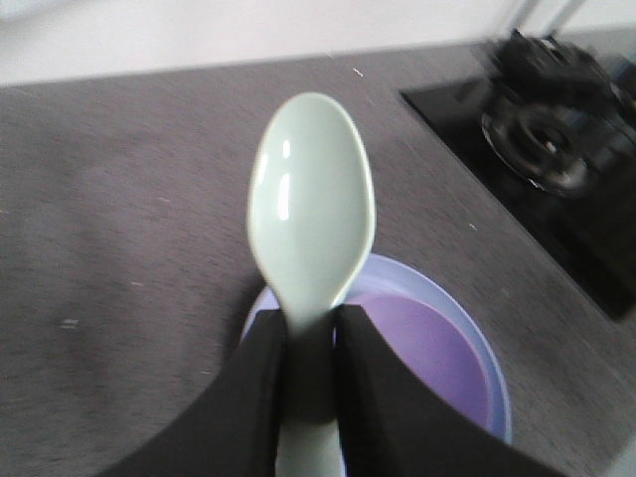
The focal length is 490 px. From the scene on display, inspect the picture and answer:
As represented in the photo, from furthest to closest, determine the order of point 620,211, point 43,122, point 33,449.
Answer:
1. point 620,211
2. point 43,122
3. point 33,449

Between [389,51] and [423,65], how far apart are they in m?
0.074

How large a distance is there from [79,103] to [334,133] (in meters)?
0.472

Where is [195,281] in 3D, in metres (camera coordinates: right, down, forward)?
(-0.093, 0.056, 0.428)

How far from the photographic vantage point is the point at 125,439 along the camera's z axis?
33.7cm

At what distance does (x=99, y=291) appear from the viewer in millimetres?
398

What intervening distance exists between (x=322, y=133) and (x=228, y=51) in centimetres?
52.3

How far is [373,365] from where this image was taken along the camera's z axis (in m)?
0.088

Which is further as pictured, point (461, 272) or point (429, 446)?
point (461, 272)

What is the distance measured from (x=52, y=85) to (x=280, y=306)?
504 mm

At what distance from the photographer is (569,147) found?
719 millimetres

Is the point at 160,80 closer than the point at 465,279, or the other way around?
the point at 465,279

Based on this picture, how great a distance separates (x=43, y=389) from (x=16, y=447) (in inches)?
1.54

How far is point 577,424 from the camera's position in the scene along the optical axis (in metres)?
0.462

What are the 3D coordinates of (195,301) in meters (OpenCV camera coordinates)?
(-0.091, 0.071, 0.415)

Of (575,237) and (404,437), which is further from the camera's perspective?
(575,237)

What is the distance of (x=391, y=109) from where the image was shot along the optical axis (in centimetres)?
71.7

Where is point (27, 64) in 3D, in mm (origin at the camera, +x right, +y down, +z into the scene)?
(-270, -151, 487)

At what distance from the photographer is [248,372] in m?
0.087

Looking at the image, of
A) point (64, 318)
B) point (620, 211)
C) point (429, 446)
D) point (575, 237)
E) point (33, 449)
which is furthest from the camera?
point (620, 211)

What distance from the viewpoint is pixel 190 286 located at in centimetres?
42.4

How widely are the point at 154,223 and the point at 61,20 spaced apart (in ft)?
0.705

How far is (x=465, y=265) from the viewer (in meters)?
0.551
